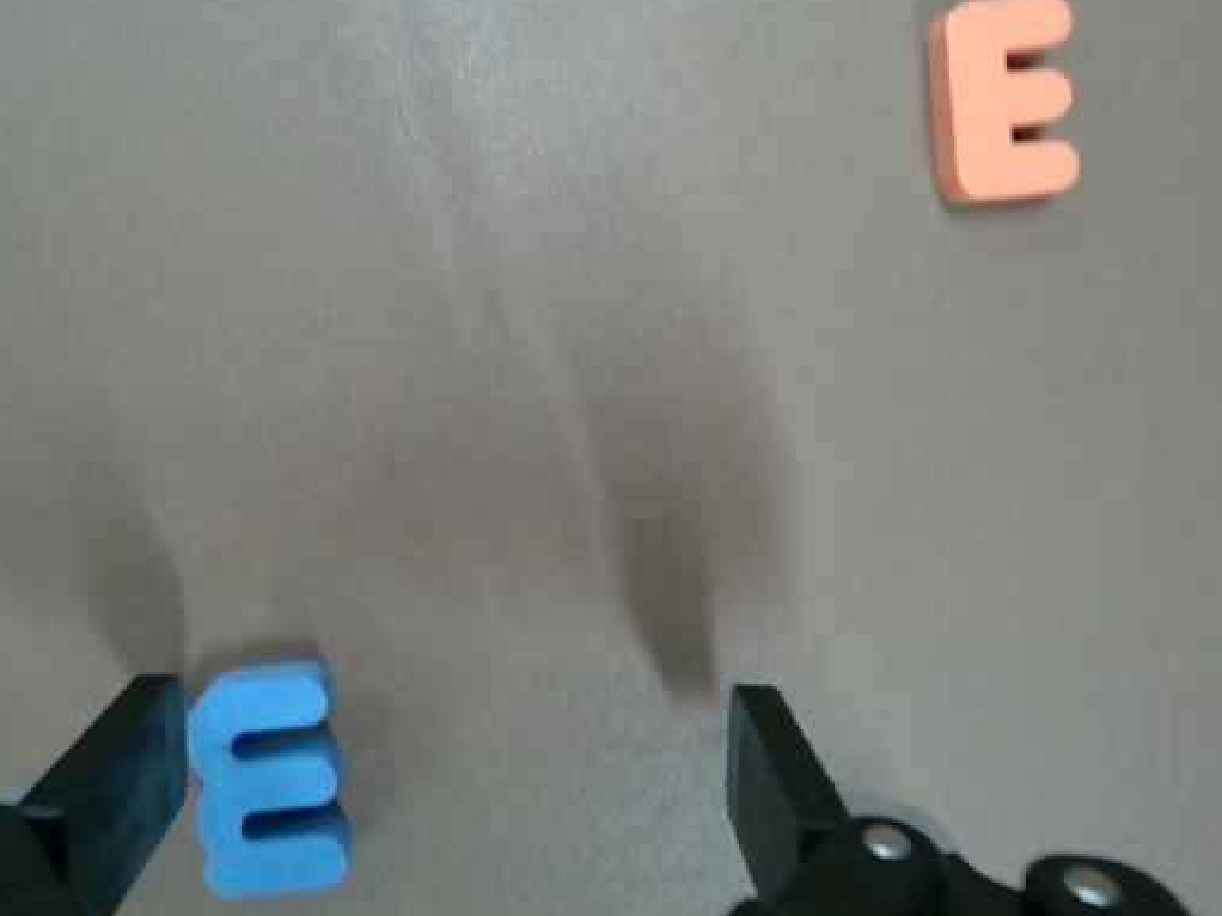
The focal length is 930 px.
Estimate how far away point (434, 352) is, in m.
0.157
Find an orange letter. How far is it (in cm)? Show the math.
Pixel: (991, 101)
Opposite edges: (932, 100), (1068, 96)
Size in pixels = √((1068 - 932)² + (100 - 96)²) = 136 px
True size ≈ 2.1 cm
Distance = focal length × true size / size in pixels = 930 × 2.1 / 136 = 14.4 cm
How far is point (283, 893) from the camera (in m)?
0.164
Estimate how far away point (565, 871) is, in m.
0.165
